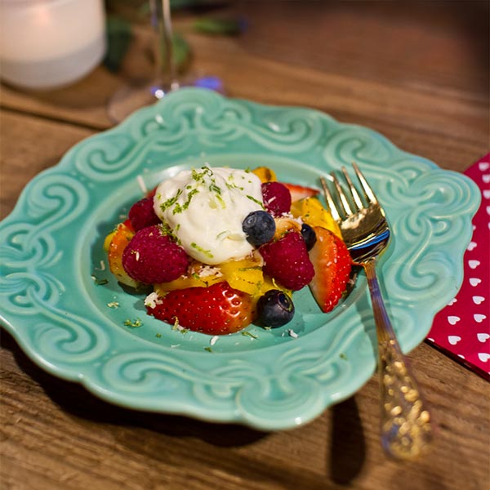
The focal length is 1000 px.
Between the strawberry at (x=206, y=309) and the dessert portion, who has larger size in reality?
dessert portion
